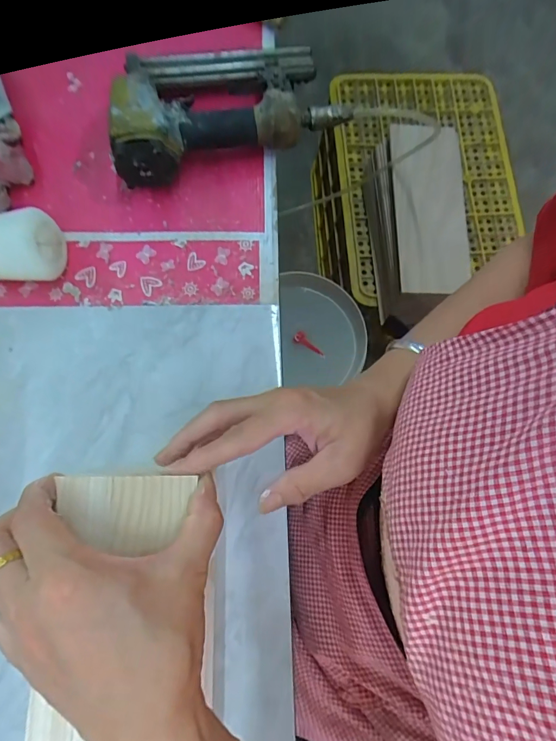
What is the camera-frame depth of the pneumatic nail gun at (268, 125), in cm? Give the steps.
Edge pixels: (108, 122), (353, 110)
Actual size parallel to the image plane ≈ 27.3 cm
Size in the image = √((353 - 108)² + (122 - 110)²) = 245 px
Focal length ≈ 390 px
Depth = focal length × actual size / size in the image = 390 × 27.3 / 245 = 43.5 cm
